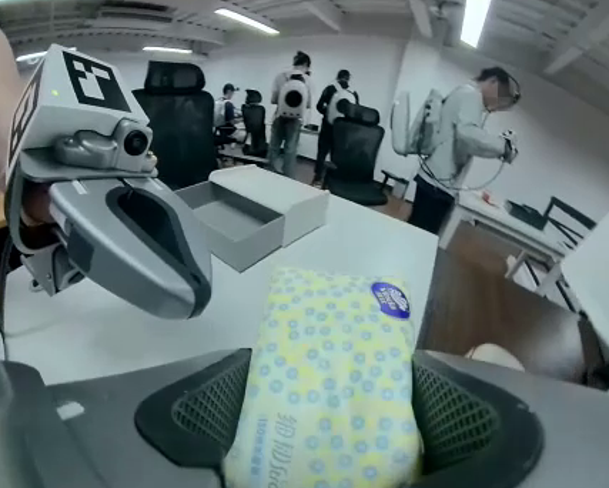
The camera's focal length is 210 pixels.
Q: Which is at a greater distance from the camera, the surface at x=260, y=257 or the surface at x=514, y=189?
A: The surface at x=514, y=189.
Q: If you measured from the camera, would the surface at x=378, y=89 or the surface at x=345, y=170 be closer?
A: The surface at x=345, y=170.
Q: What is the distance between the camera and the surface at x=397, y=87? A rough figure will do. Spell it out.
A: Two hundred ninety-two centimetres.
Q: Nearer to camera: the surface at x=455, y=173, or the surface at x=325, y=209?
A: The surface at x=325, y=209.
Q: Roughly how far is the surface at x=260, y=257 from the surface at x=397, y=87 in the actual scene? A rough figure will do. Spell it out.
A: Three hundred ninety-eight centimetres.
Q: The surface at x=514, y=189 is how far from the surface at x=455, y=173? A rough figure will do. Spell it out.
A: Two hundred eighty-one centimetres.
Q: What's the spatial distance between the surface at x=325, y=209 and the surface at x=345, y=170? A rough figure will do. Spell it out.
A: One hundred sixty-six centimetres.
